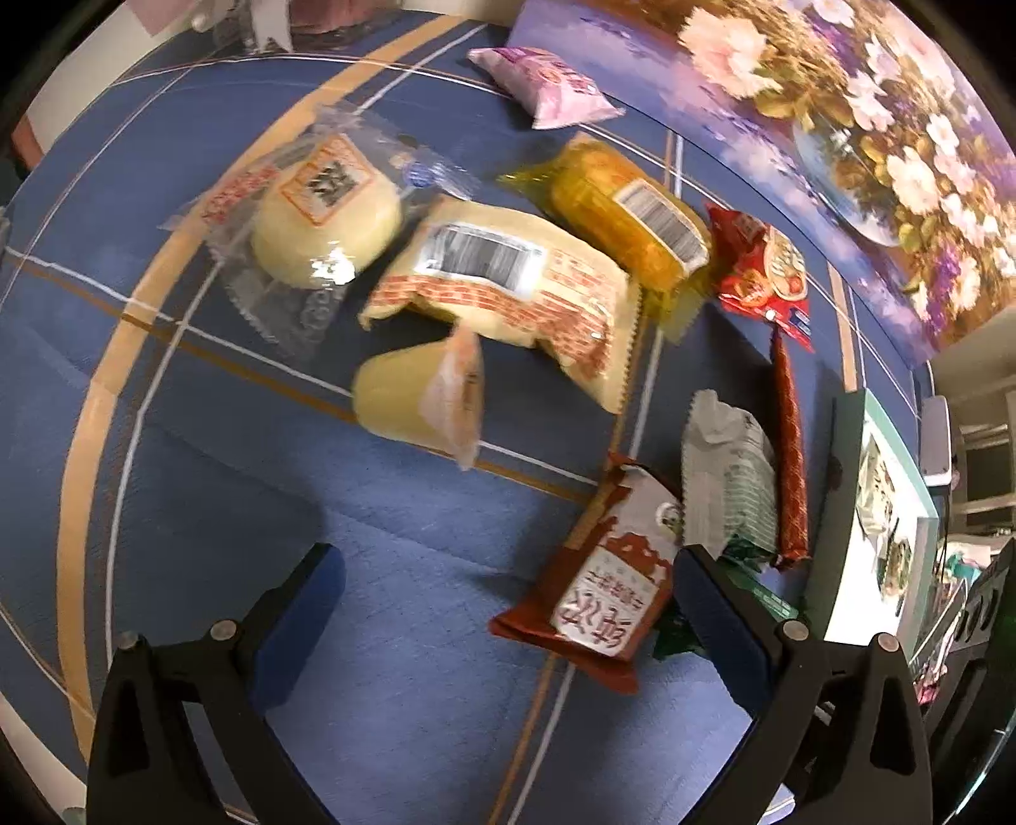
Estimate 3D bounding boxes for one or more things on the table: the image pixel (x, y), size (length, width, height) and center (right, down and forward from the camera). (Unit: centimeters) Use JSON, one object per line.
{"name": "beige snack package", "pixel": [429, 396], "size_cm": [4.3, 3.8, 4.3], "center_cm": [-2.7, -0.7, 12.0]}
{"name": "beige snack package", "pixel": [328, 214], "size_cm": [4.8, 4.7, 4.9], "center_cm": [-6.5, -6.6, 12.1]}
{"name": "beige snack package", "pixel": [514, 277], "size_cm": [9.2, 4.8, 4.3], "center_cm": [0.2, -3.8, 13.5]}

